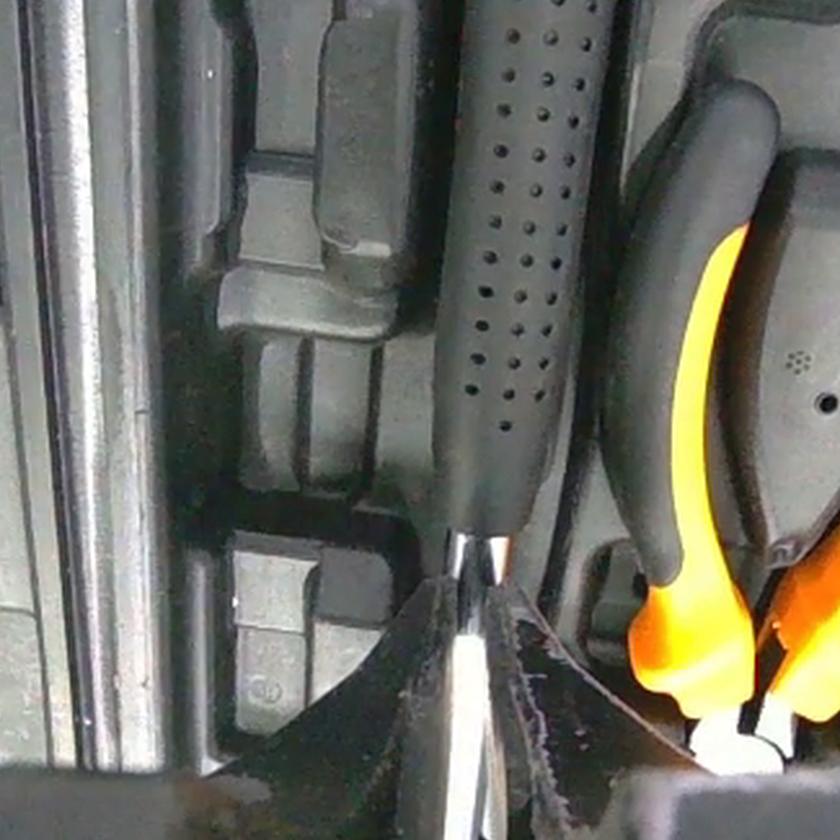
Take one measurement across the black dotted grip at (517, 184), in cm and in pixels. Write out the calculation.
Physical size ≈ 1.6 cm
Endpoints: (454, 180), (586, 190)
Size in pixels = √((586 − 454)² + (190 − 180)²) = 132 px
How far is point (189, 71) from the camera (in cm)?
12.2
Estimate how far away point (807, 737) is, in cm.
16.2
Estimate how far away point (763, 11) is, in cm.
12.2
